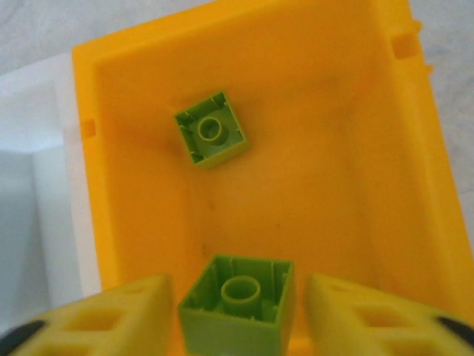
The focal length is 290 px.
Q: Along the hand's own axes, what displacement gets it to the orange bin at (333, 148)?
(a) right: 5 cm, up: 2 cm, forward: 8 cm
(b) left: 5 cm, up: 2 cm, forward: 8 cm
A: a
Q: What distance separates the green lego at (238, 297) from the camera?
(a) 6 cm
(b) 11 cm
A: b
